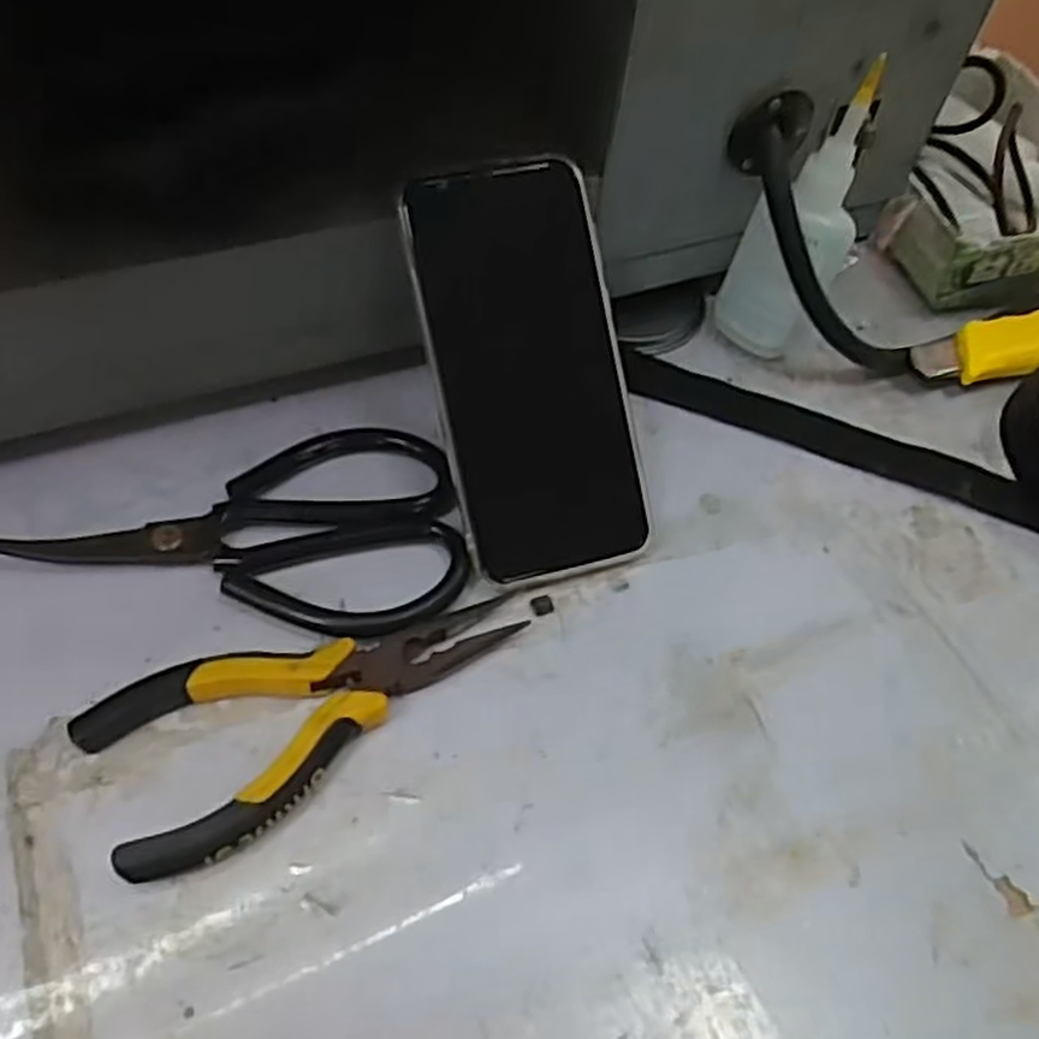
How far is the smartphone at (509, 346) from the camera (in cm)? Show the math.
Edges: (484, 169), (569, 576)
True size across the line of sight ~ 16.6 cm
Size in pixels = sqrt((569 - 484)**2 + (576 - 169)**2) = 416 px
Focal length ~ 890 px
Distance from the camera = focal length * true size / size in pixels = 890 * 16.6 / 416 = 35.5 cm
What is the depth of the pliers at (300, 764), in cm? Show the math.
Edges: (118, 874), (528, 623)
True size across the line of sight ~ 17.1 cm
Size in pixels = sqrt((528 - 118)**2 + (874 - 623)**2) = 481 px
Distance from the camera = focal length * true size / size in pixels = 890 * 17.1 / 481 = 31.6 cm
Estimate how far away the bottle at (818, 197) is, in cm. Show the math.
Edges: (883, 53), (747, 353)
True size across the line of sight ~ 14.9 cm
Size in pixels = sqrt((883 - 747)**2 + (353 - 53)**2) = 329 px
Distance from the camera = focal length * true size / size in pixels = 890 * 14.9 / 329 = 40.3 cm
